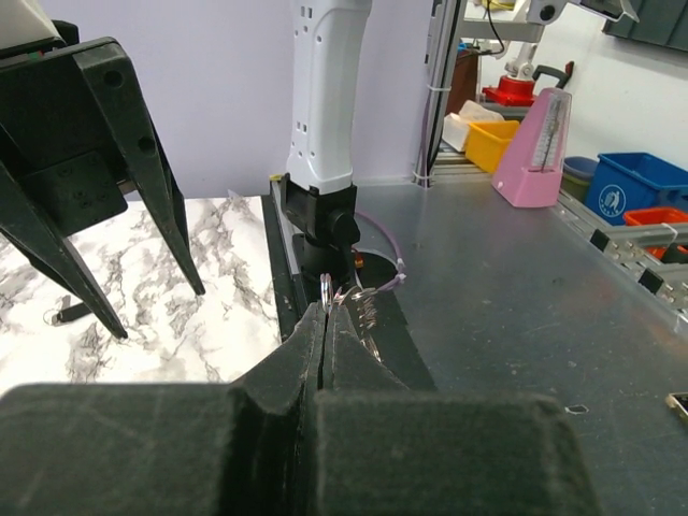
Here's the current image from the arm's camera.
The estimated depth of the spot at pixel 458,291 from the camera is 58 centimeters.
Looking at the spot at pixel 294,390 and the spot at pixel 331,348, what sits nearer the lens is the spot at pixel 294,390.
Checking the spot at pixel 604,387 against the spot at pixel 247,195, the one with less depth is the spot at pixel 604,387.
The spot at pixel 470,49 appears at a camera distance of 98 centimeters.
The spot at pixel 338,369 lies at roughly 9 centimeters from the camera.
